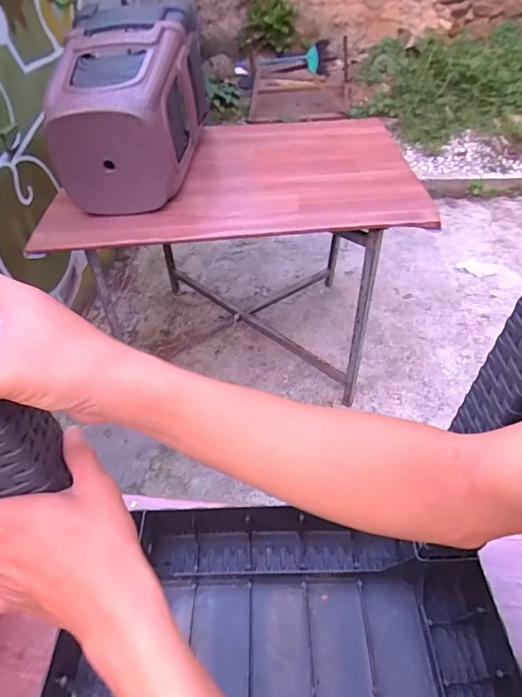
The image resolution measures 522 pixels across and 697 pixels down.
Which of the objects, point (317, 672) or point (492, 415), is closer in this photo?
point (492, 415)

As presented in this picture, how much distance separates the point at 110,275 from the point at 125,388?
236.7cm

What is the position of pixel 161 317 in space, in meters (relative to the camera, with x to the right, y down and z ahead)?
(-0.479, -0.148, 2.152)

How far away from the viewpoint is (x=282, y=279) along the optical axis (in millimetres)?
2328

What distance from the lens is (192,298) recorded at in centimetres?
221.3

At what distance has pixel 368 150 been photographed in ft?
4.814

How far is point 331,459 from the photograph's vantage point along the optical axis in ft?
0.907

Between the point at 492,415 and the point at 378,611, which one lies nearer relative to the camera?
the point at 492,415

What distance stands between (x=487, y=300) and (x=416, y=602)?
5.968 ft

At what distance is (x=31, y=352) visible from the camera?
232mm

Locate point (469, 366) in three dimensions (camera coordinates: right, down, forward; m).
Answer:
(0.835, 0.072, 1.797)

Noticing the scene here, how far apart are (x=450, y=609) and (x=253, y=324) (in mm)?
1405

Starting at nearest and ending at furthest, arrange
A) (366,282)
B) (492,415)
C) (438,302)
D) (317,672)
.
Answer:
1. (492,415)
2. (317,672)
3. (366,282)
4. (438,302)

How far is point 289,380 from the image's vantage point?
1.807 metres

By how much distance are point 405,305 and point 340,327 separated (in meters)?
0.349

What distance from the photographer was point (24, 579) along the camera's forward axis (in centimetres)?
25.9

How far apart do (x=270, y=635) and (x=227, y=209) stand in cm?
103.4

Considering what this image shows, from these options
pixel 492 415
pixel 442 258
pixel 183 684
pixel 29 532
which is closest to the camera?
pixel 183 684

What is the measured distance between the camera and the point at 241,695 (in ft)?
1.553

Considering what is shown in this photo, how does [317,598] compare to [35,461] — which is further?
[317,598]

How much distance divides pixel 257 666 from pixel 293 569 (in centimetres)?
10.7

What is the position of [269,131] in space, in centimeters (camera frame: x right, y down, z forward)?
(3.3, -82.0, 169.6)

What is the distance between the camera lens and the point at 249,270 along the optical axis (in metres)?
2.381
